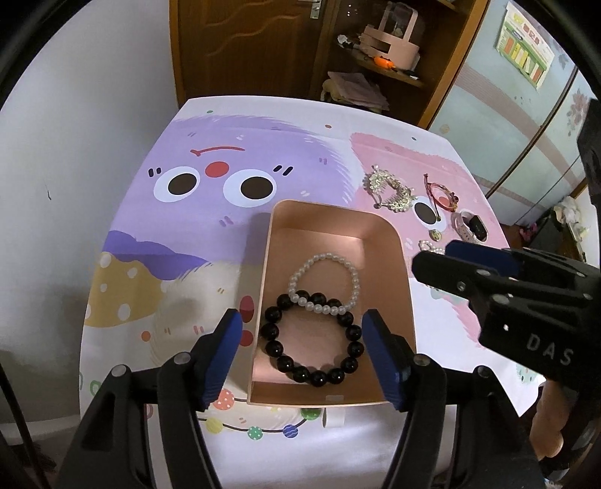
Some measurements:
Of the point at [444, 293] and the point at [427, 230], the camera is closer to the point at [444, 293].
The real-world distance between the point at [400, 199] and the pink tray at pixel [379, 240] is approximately eleven centimetres.
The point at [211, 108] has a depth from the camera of thirty-seven centimetres.
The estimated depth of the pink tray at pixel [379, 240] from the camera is twenty-four centimetres.
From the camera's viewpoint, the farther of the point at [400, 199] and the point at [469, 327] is the point at [400, 199].
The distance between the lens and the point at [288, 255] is twenty-four centimetres.
